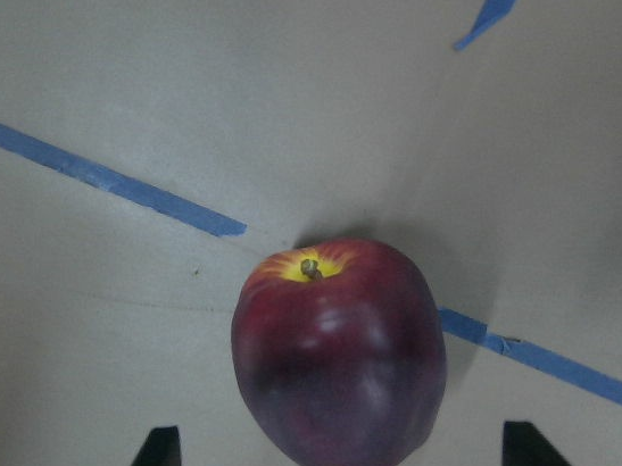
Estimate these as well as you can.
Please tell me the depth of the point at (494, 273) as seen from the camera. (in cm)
21.7 centimeters

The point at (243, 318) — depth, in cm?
17.7 centimeters

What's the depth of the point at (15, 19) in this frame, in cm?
21.3 centimeters

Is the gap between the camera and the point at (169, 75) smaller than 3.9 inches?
No

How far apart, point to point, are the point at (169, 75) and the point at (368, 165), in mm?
88 millimeters

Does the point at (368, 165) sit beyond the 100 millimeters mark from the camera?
Yes

